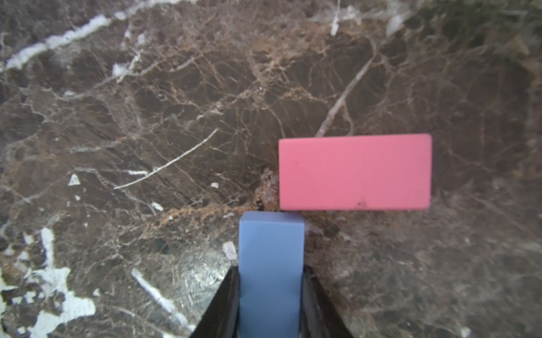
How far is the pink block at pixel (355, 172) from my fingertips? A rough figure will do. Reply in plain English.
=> Measured at the fingertips, my distance to the pink block at pixel (355, 172) is 6 cm.
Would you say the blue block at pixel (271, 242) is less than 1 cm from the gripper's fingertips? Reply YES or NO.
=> NO.
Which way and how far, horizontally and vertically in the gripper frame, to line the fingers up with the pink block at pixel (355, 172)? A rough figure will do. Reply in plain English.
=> The in-plane displacement from the gripper axis to the pink block at pixel (355, 172) amounts to 3 cm right and 5 cm up.
